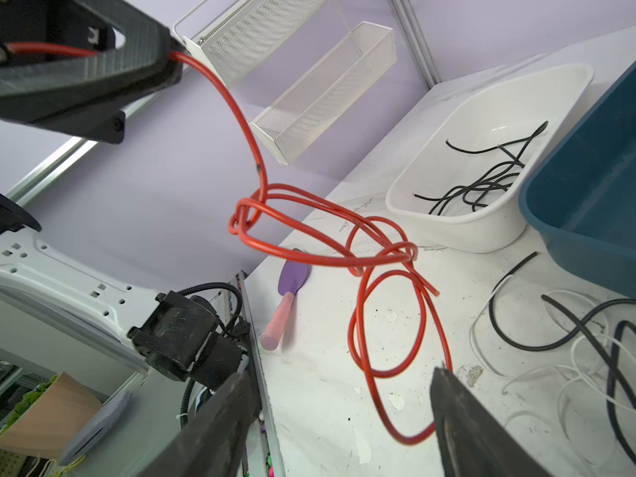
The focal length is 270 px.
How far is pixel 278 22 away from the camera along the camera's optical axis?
18.46 inches

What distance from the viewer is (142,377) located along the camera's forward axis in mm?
656

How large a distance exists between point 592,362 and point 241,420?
22.5 cm

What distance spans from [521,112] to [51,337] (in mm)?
1010

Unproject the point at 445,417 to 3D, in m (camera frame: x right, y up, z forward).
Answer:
(0.040, -0.052, 0.082)

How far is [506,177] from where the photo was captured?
1.019ft

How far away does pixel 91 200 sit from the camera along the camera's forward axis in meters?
0.563

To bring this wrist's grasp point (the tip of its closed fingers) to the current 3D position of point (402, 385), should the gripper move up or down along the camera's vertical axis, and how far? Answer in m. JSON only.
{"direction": "down", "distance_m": 0.079}

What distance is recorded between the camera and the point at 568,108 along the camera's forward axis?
236 millimetres

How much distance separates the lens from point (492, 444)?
6.0 cm

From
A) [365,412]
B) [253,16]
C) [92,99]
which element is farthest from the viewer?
[253,16]

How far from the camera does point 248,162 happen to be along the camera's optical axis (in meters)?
0.641

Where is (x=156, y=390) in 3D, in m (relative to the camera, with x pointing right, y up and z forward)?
(-0.316, -0.281, 0.564)

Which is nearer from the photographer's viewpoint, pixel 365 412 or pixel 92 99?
pixel 92 99

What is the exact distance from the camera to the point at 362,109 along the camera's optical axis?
0.698m

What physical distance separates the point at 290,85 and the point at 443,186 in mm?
428

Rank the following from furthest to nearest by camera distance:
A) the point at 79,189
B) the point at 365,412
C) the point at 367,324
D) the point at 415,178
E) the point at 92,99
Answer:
1. the point at 79,189
2. the point at 415,178
3. the point at 367,324
4. the point at 365,412
5. the point at 92,99

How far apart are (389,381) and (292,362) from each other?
150mm

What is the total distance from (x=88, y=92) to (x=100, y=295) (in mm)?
315

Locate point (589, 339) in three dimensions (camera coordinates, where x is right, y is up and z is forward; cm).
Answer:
(18.7, -6.5, 17.2)

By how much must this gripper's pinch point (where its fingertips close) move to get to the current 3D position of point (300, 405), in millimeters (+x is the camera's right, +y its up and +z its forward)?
(-25, -128, 213)

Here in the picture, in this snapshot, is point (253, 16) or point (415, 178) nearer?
point (415, 178)

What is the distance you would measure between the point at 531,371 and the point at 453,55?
2.377ft

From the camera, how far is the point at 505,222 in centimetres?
23.7

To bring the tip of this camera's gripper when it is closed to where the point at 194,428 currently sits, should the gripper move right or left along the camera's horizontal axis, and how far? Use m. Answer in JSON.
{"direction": "left", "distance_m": 0.037}

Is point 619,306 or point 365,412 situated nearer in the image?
point 619,306

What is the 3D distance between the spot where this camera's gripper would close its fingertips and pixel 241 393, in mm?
31
